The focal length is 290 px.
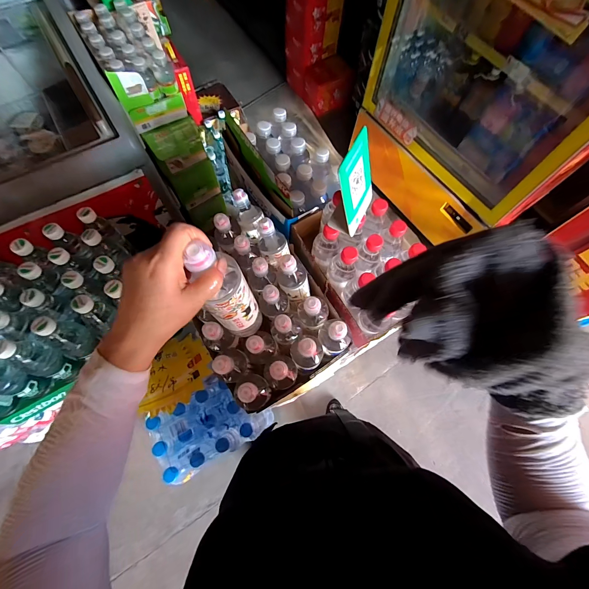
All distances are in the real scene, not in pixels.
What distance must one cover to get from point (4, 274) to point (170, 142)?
2.446 ft

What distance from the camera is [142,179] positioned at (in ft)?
3.276

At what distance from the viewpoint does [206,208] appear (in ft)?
4.959

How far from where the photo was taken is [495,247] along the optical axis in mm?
201

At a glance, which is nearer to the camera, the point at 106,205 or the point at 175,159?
the point at 106,205

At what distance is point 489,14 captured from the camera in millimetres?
1051

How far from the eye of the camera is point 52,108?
1.100 metres

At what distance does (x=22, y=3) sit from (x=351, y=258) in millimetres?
1527

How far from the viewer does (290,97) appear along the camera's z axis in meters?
2.128

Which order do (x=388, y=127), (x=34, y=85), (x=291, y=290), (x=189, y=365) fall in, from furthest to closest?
(x=388, y=127) → (x=34, y=85) → (x=189, y=365) → (x=291, y=290)

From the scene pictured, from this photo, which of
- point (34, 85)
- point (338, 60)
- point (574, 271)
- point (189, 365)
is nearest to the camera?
point (189, 365)

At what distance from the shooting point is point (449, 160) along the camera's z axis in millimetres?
1316

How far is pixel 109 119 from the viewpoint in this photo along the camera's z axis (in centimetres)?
86.5

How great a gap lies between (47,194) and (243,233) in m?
0.716

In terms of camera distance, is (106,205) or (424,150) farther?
(424,150)

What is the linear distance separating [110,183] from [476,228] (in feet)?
5.015

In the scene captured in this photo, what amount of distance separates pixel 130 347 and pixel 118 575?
4.745 ft

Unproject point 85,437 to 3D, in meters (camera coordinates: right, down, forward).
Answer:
(-0.201, 0.137, 0.275)

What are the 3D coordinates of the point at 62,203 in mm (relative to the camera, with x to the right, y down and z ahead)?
(-794, -311, 981)

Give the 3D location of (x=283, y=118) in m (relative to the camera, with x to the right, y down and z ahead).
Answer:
(-0.033, -0.514, 0.835)

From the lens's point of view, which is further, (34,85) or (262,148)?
(34,85)

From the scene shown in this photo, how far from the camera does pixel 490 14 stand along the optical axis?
1.038 m

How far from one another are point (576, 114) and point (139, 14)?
62.22 inches
